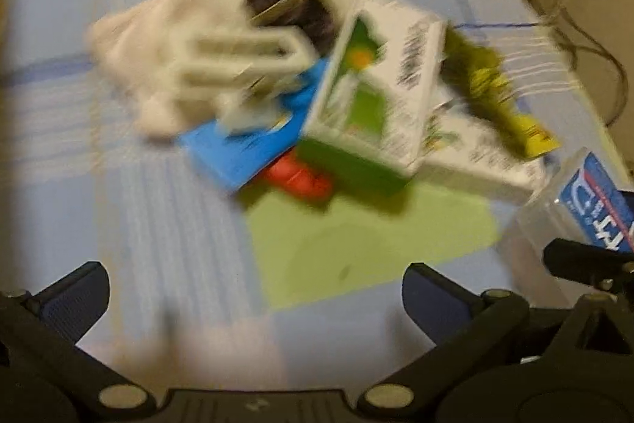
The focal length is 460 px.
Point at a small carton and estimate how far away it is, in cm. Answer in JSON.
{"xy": [367, 114], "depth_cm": 21.0}
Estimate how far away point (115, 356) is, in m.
0.196
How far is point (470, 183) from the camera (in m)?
0.250
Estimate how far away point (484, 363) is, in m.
0.069
